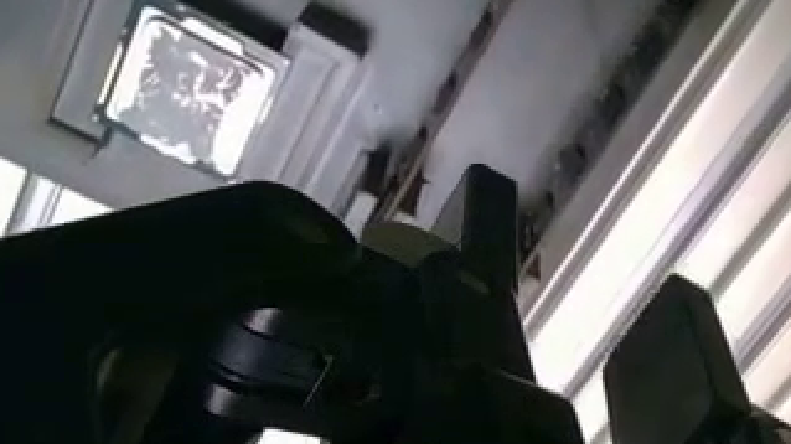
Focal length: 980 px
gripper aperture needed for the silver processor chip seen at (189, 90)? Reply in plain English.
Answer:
Just about 3.5 centimetres.
